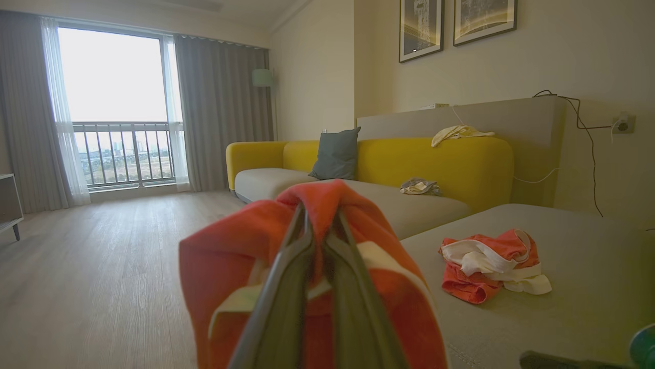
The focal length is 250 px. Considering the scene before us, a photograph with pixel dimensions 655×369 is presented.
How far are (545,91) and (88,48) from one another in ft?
13.629

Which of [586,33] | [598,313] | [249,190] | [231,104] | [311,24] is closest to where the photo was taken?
[598,313]

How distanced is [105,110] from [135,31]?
98.0 centimetres

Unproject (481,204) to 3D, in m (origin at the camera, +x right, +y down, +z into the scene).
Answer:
(0.775, 0.134, 1.229)

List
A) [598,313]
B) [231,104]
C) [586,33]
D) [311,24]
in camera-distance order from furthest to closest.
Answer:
1. [231,104]
2. [311,24]
3. [586,33]
4. [598,313]

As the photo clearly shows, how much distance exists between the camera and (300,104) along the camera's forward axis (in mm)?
3144

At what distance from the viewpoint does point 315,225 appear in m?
0.091

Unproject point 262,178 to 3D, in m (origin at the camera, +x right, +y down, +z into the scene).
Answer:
(-0.534, 0.011, 2.119)

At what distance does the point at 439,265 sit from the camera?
0.583 metres

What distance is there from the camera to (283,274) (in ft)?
0.230

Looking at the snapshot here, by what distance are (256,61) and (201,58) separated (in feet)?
2.390

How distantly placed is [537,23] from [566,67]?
0.320 meters

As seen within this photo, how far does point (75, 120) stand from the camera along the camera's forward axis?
262.6 cm

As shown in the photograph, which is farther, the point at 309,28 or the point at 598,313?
the point at 309,28

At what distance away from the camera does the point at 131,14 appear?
104.21 inches

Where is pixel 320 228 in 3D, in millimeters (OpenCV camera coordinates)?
(-2, 19, 90)

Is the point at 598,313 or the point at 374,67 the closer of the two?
the point at 598,313

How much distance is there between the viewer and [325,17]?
254.3 centimetres

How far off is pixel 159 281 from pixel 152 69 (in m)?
2.850

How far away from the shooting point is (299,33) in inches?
116.28

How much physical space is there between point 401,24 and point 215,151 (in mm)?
2713

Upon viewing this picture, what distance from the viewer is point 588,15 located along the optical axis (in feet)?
3.999
